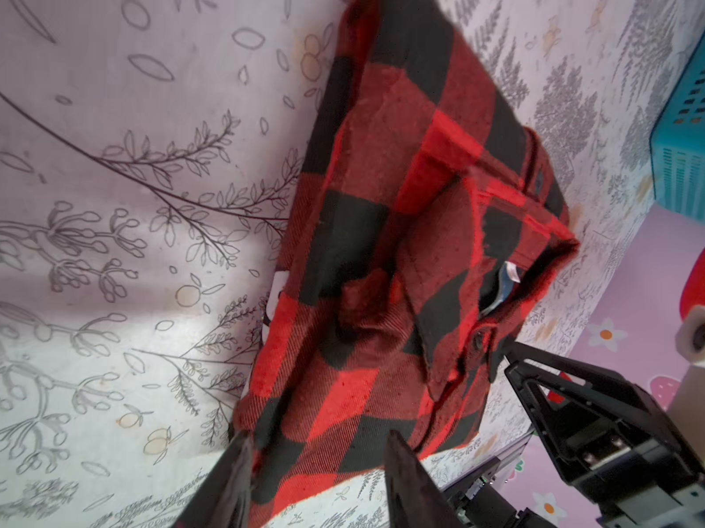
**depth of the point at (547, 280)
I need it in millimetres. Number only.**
200

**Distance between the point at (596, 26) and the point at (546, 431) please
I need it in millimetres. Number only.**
272

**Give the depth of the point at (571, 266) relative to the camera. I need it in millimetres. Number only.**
416

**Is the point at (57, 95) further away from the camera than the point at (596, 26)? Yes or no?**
No.

